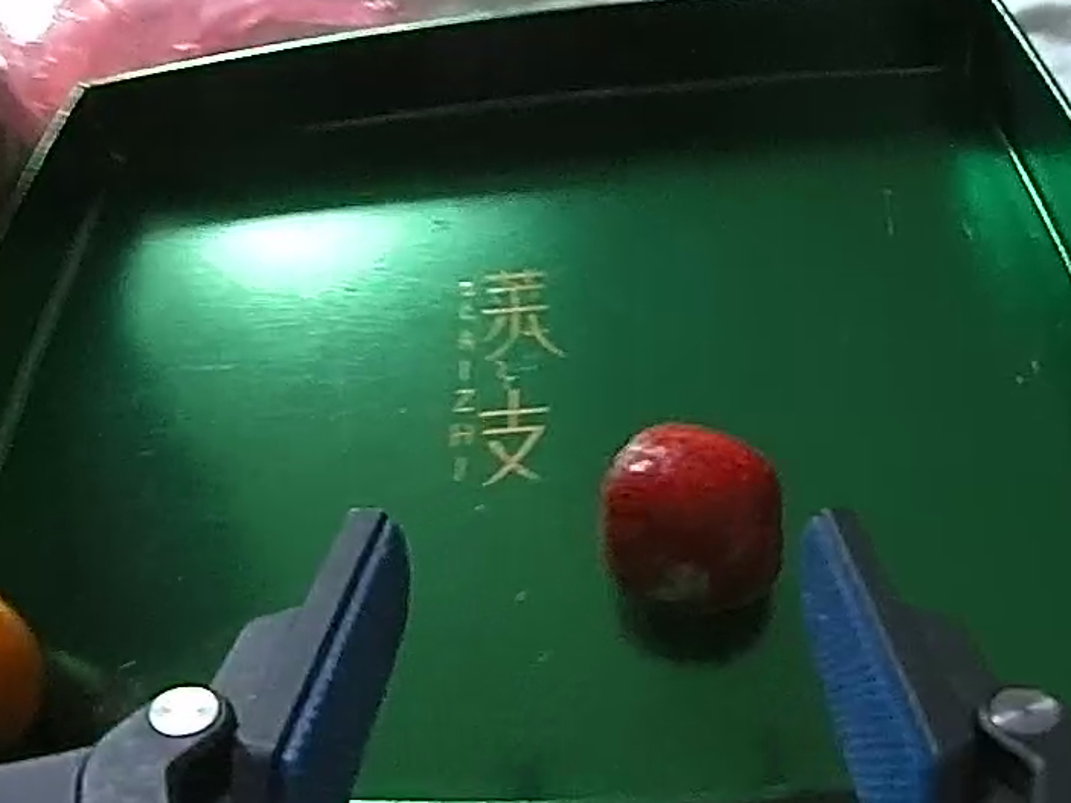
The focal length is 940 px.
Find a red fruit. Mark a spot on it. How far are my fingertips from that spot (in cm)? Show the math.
Where the fingertips would meet: pixel (611, 544), depth ≈ 12.9 cm
Red fruit: pixel (689, 540), depth ≈ 15.9 cm
Forward = object depth − fingertip depth = 15.9 − 12.9 = 3.0 cm
Right of the fingertips ≈ 1.4 cm
Down from the fingertips ≈ 0.8 cm
Distance = √(forward² + right² + down²) = √(3.0² + 1.4² + 0.8²) = 3.4 cm
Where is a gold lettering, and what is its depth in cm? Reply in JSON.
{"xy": [508, 378], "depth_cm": 21.9}
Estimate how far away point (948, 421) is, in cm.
20.1
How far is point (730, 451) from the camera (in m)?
0.168
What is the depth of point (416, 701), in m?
0.167
